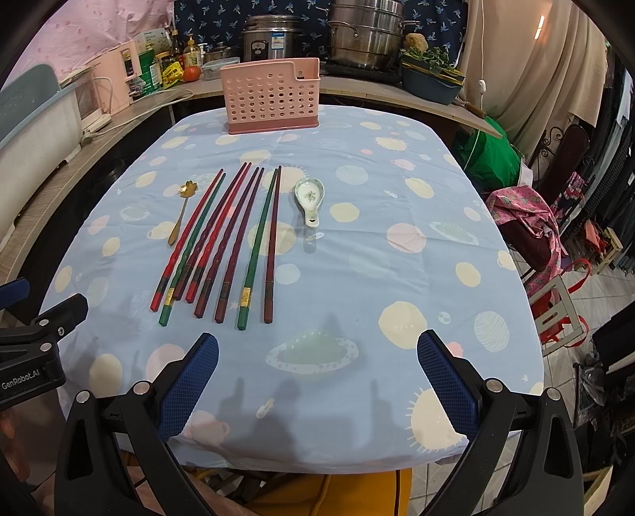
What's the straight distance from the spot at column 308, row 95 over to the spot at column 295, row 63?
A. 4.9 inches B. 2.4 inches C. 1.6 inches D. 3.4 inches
D.

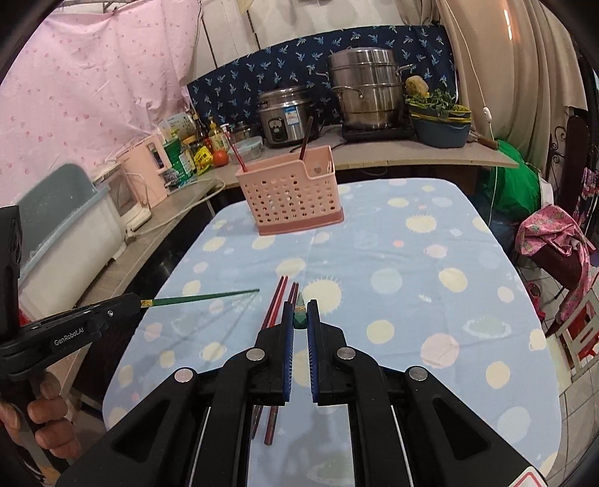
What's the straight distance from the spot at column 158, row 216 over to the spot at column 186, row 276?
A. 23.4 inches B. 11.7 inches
B.

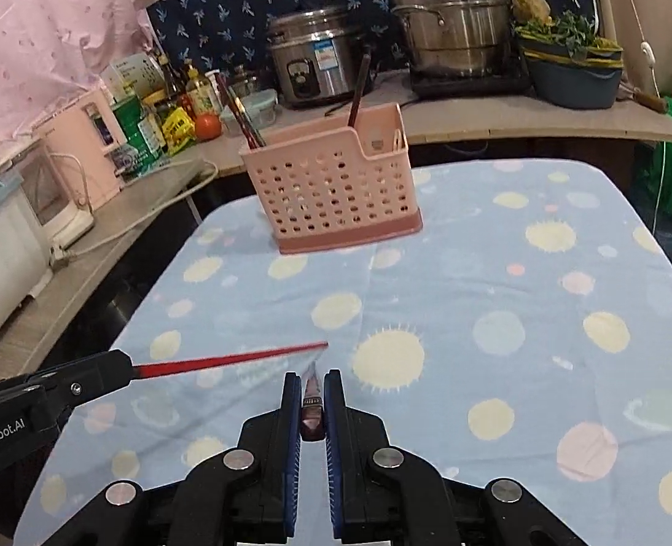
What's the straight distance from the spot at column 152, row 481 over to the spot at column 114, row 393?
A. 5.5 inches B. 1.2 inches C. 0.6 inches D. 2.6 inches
A.

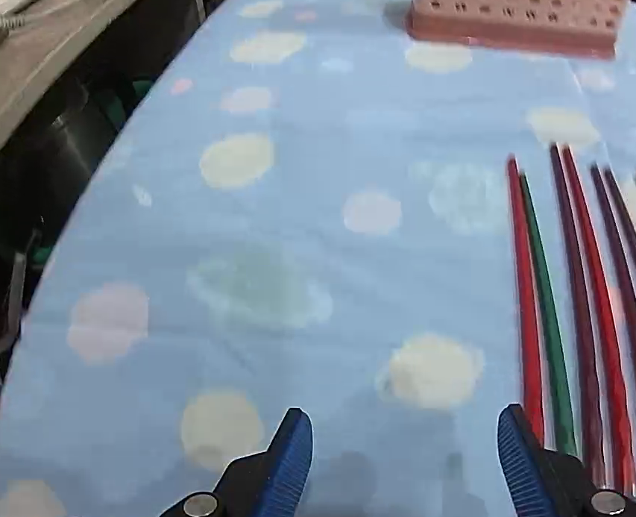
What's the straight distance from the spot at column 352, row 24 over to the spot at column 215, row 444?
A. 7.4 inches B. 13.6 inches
B.

